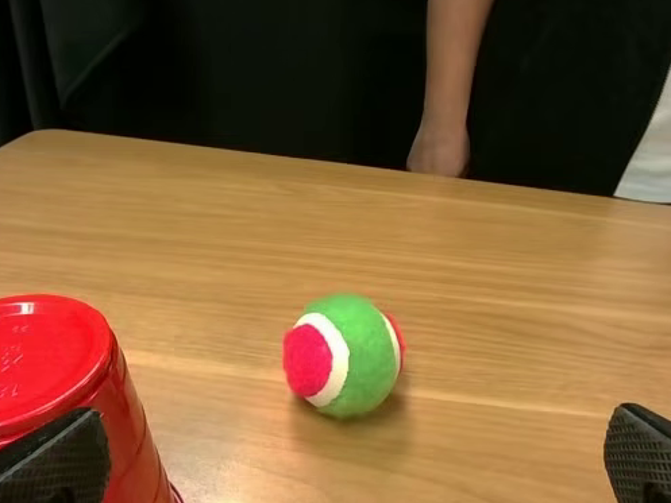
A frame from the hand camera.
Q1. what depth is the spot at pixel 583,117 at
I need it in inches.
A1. 23.9 in

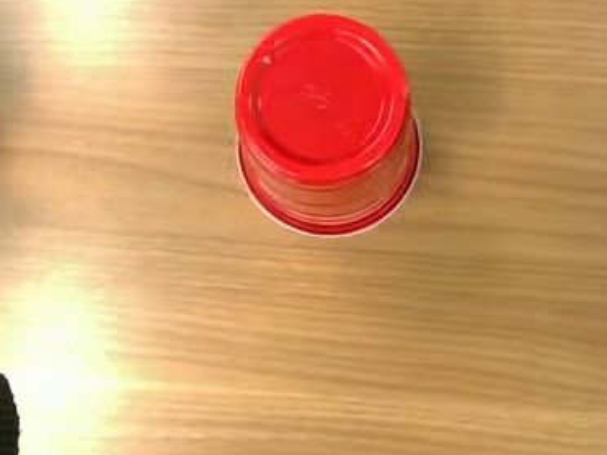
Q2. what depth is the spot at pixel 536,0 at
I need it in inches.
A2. 13.2 in

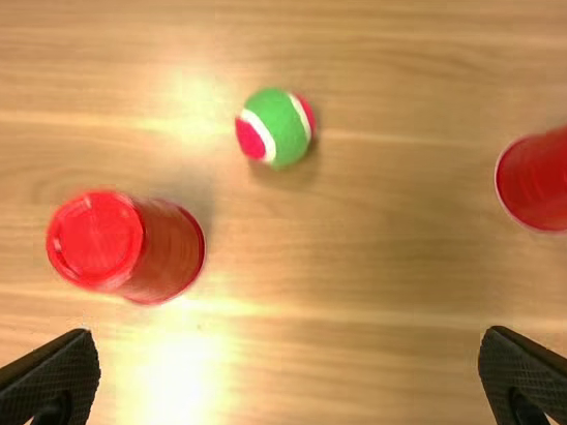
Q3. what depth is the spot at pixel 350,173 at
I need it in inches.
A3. 14.7 in

